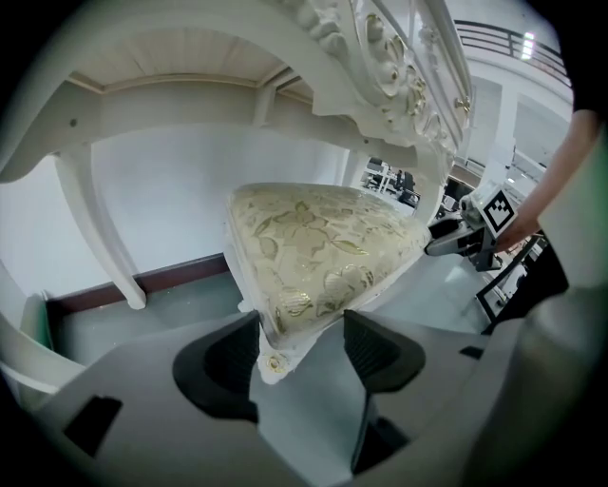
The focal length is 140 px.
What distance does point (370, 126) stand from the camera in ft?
0.298

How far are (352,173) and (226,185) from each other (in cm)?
49.7

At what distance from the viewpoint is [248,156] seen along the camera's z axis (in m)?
0.382

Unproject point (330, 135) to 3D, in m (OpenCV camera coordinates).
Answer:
(0.090, -0.364, 0.412)

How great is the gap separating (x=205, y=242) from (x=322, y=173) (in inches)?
21.58

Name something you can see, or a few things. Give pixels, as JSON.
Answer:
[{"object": "stool", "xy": [323, 247]}, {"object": "white carved table", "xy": [380, 57]}]

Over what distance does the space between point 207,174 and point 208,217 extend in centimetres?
13.8

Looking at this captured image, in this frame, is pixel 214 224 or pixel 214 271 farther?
pixel 214 271

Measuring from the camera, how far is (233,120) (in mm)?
285

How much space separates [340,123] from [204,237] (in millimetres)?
606

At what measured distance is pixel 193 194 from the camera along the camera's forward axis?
0.347 m

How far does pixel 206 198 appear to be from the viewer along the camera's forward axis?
0.378 m

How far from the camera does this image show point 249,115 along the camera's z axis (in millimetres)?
296

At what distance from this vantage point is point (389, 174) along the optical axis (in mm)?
4345

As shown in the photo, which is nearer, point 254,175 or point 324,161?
point 254,175

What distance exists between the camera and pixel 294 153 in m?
0.467

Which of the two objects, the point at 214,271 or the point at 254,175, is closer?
the point at 254,175

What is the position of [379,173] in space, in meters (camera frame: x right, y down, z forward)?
(2.502, -2.301, 4.120)
